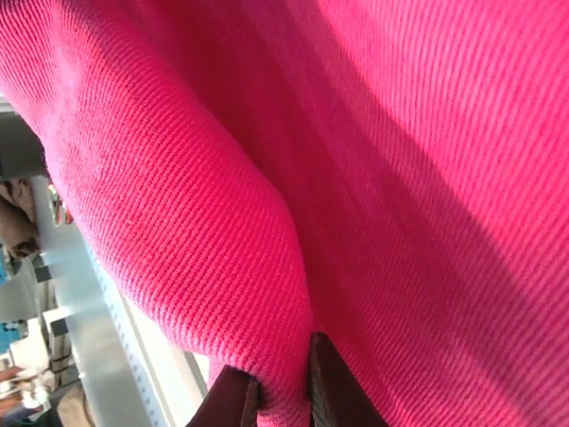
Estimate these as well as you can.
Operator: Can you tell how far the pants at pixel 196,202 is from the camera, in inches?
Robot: Approximately 3.4 inches.
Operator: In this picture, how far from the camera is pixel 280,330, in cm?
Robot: Looks like 8.1 centimetres.
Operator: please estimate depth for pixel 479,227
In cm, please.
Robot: Looks like 9.5 centimetres.
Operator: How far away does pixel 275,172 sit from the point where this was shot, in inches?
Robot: The depth is 5.5 inches.
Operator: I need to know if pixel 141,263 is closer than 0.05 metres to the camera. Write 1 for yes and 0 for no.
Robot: 0
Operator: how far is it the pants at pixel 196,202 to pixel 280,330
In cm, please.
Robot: Best guess: 3.1 centimetres.
